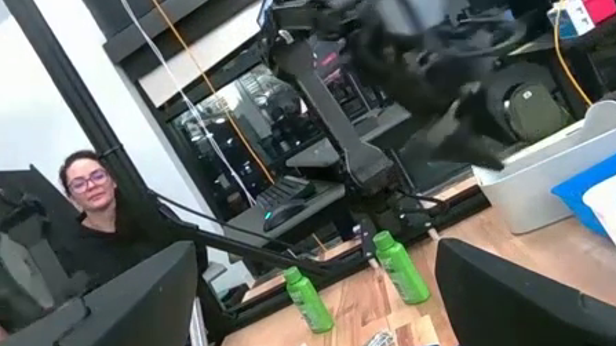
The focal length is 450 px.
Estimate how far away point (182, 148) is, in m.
3.644
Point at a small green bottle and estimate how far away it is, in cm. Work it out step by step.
Location: (298, 287)
Edges: (288, 268), (326, 331)
Size in the image = sqrt((326 - 288)**2 + (331 - 268)**2) = 74 px
Physical size ~ 10.1 cm
Distance = focal length * physical size / size in the image = 450 * 10.1 / 74 = 61.4 cm
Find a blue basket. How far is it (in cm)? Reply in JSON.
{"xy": [565, 190], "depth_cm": 50.3}
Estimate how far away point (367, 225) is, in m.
0.778
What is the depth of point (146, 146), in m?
3.559
